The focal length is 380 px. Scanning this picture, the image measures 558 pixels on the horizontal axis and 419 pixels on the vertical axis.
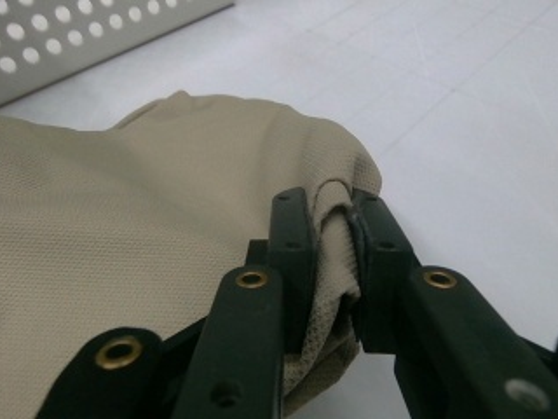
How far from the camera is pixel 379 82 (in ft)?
0.771

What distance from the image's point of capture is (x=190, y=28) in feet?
0.996

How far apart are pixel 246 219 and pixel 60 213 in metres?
0.070

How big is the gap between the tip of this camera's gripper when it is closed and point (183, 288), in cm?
4.9

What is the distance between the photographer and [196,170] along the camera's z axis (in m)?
0.182

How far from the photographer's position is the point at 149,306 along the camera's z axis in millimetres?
120

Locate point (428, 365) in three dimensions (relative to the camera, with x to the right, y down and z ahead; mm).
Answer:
(25, 26, 62)

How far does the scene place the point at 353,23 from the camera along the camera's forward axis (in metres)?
0.286

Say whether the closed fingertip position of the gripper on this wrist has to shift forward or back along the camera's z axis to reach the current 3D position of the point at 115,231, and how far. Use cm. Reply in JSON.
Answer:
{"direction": "forward", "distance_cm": 2.6}

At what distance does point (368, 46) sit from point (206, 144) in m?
0.148

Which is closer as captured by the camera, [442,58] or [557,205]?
[557,205]

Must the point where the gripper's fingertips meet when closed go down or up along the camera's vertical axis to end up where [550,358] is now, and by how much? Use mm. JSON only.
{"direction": "down", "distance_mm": 18}

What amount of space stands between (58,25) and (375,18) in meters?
0.222

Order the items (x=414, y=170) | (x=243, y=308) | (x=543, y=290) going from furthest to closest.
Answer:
(x=414, y=170) → (x=543, y=290) → (x=243, y=308)

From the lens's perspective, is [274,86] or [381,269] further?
[274,86]

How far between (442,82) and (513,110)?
4.5cm

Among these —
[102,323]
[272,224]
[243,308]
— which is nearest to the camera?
[243,308]

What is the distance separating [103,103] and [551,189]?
26.0cm

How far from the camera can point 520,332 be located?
13.3 cm

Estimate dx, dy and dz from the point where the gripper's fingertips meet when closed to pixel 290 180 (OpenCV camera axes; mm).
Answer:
(-9, -18, 35)

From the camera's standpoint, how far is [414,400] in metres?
0.069

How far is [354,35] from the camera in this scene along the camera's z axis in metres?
0.273

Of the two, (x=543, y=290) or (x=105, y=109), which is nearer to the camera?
(x=543, y=290)

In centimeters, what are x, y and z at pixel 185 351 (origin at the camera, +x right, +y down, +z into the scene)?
(-1.6, 2.5, 6.8)

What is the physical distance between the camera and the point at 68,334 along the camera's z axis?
116 millimetres

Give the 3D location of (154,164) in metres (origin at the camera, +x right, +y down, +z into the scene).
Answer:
(-0.061, -0.022, 0.189)

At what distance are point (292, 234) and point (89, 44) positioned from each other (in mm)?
257
